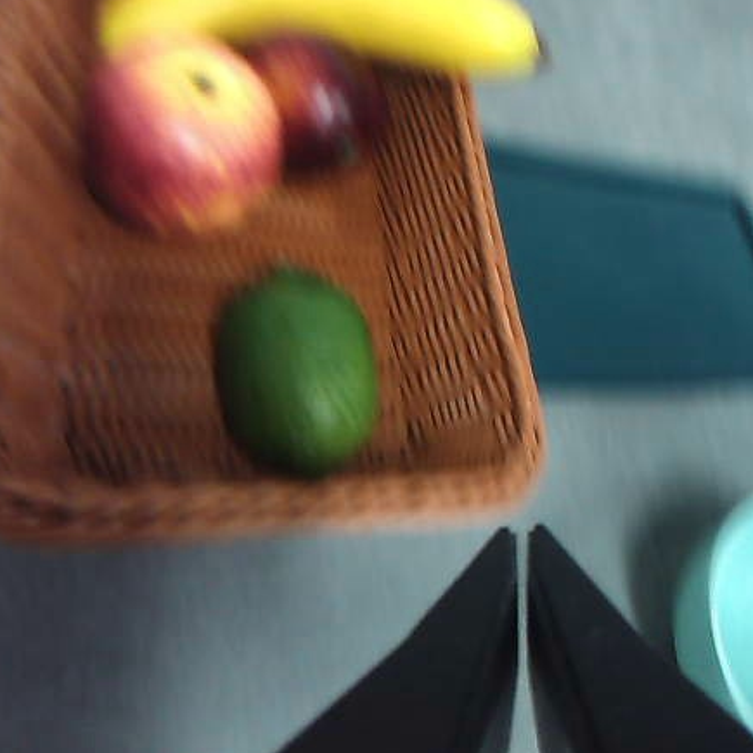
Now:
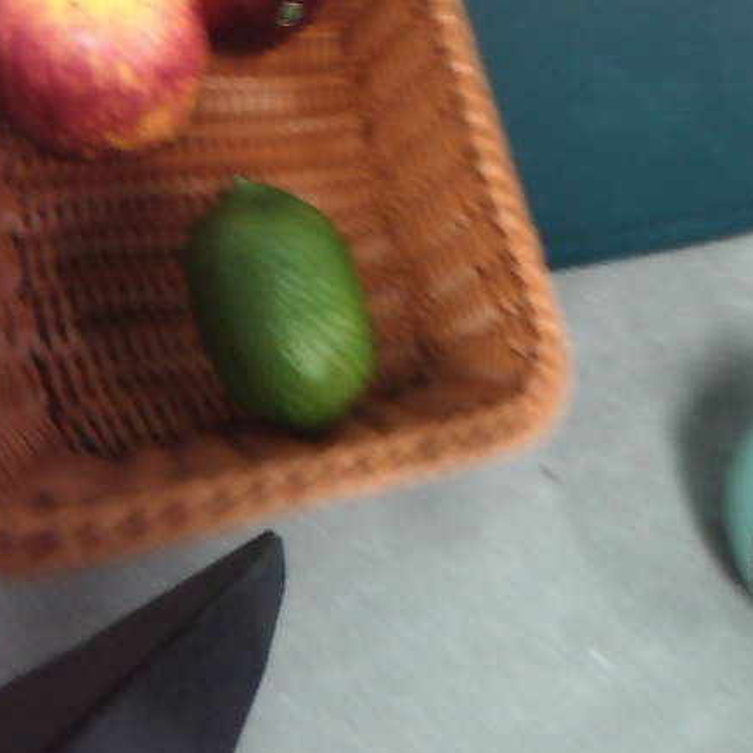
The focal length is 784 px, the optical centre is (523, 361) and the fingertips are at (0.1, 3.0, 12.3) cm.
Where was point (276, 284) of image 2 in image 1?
[308, 341]
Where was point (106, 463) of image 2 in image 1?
[107, 482]
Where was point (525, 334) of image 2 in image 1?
[509, 413]
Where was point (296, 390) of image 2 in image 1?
[305, 433]
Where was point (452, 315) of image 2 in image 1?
[442, 399]
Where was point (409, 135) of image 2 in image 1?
[426, 254]
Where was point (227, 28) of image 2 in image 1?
[299, 153]
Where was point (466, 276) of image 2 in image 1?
[461, 364]
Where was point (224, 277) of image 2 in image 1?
[264, 330]
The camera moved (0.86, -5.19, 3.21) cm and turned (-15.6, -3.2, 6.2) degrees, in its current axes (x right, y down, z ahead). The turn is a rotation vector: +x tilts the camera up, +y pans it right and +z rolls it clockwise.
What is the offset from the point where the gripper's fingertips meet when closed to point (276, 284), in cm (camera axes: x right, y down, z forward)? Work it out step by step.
Match in image 1: (308, 341)
Lens distortion: small
Corrected for the turn = (308, 341) rotated by (15.6, 3.2, -6.2) degrees = (334, 145)
Shift in y = 145 - 284 = -139 px
Pixels from centre = 145 - 361 = -216 px
Depth = (focal length * move down - pixels from centre * move ahead) / shift = (784 * (-5.19) - (-216) * 3.21) / (-139) = (-4068.96 - (-693.36)) / (-139) = -3375.6 / (-139) = 24.3 cm
Right of the camera = (x - centre x) * depth / focal length = (276 - 523) * 24.3 / 784 = -7.7 cm
Down from the camera = (y - centre y) * depth / focal length = (284 - 361) * 24.3 / 784 = -2.4 cm
Offset = (right, down, depth) - fingertips = (-7.7, -2.4, 24.3) - (0.1, 3.0, 12.3) = (-7.8, -5.4, 12.0) cm
Between the fingers? no
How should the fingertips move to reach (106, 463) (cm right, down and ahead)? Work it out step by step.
Match in image 1: (107, 482)
Lens distortion: small
Corrected for the turn = (107, 482) rotated by (15.6, 3.2, -6.2) degrees = (170, 308)
Shift in y = 308 - 463 = -155 px
Pixels from centre = 308 - 361 = -53 px
Depth = (focal length * move down - pixels from centre * move ahead) / shift = (784 * (-5.19) - (-53) * 3.21) / (-155) = (-4068.96 - (-170.13)) / (-155) = -3898.83 / (-155) = 25.2 cm
Right of the camera = (x - centre x) * depth / focal length = (106 - 523) * 25.2 / 784 = -13.4 cm
Down from the camera = (y - centre y) * depth / focal length = (463 - 361) * 25.2 / 784 = 3.3 cm
Offset = (right, down, depth) - fingertips = (-13.4, 3.3, 25.2) - (0.1, 3.0, 12.3) = (-13.5, 0.3, 12.9) cm
Between the fingers? no
